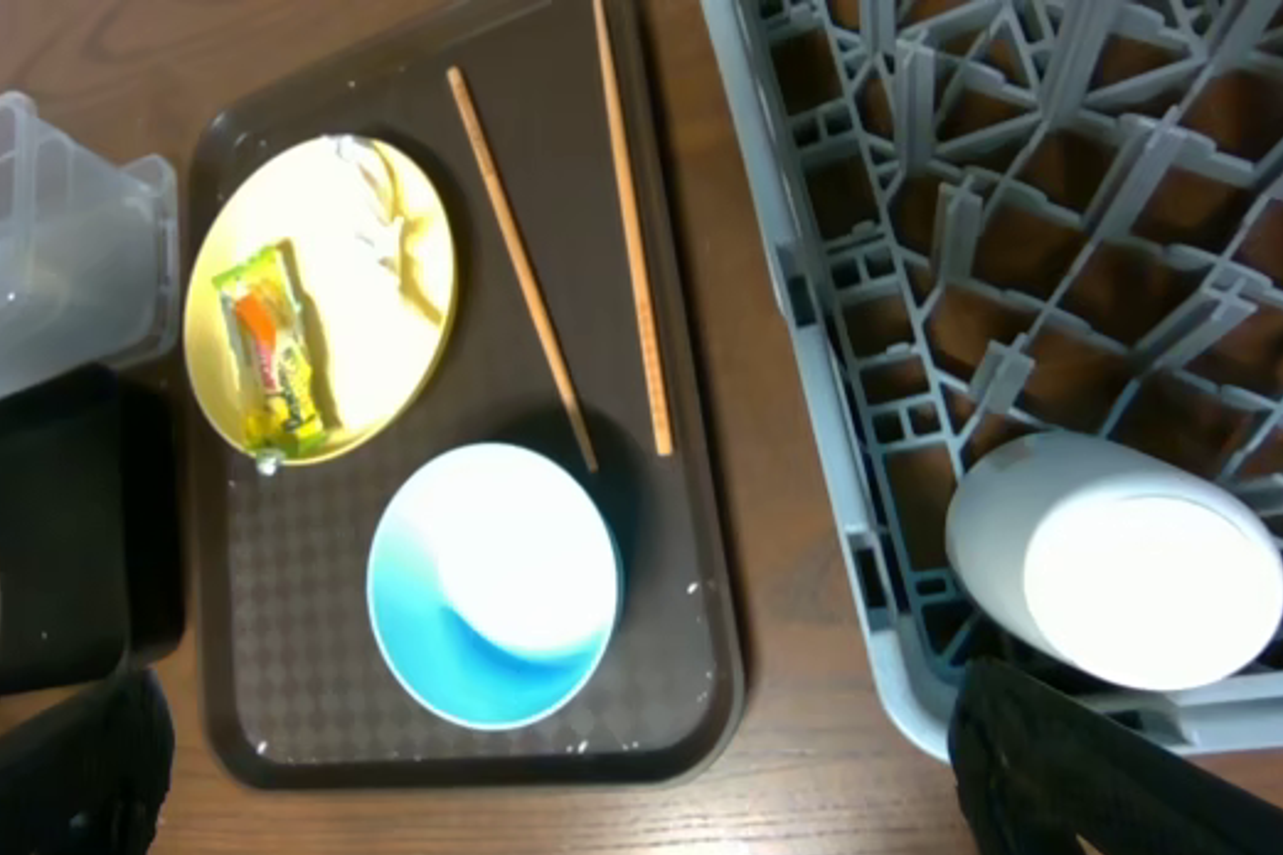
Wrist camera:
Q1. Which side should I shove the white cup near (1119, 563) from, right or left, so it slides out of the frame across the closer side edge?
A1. left

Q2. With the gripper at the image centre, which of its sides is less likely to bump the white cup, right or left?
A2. left

